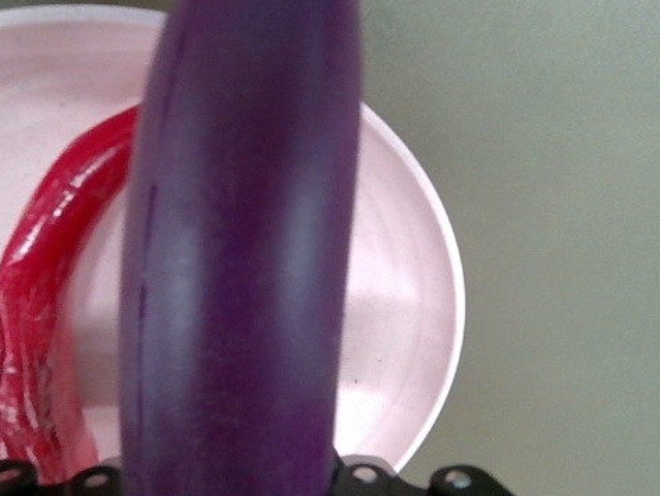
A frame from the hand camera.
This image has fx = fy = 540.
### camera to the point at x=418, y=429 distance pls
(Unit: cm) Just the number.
20.0

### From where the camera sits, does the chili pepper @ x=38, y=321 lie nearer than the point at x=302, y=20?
No

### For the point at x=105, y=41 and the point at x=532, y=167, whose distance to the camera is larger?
point at x=532, y=167

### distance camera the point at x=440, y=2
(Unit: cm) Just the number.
15.5

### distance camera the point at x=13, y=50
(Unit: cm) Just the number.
11.8

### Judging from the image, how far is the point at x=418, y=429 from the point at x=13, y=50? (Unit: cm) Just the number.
17.4

